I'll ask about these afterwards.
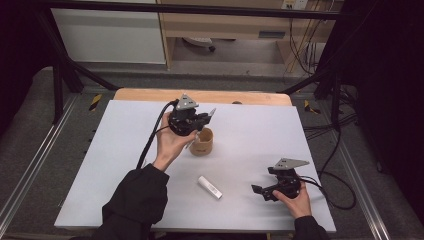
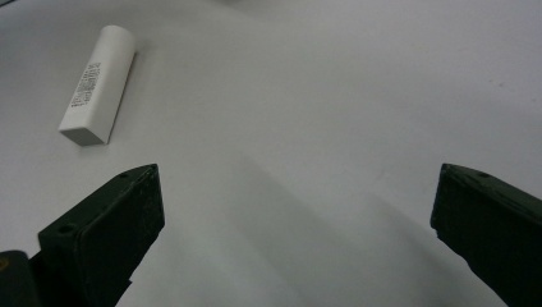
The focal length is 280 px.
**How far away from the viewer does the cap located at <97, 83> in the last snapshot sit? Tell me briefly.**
Estimated at 16.9cm.

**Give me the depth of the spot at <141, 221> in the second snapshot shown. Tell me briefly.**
Maybe 7.7cm.

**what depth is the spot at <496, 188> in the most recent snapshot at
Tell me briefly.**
Somewhere near 6.3cm.

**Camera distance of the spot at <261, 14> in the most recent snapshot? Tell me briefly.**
Estimated at 21.3cm.

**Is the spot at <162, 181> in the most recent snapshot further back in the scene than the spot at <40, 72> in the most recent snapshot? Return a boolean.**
False

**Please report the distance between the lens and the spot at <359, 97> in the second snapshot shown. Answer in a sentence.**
The spot at <359, 97> in the second snapshot shown sits about 15.4cm away.

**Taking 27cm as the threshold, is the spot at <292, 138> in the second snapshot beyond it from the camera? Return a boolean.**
False

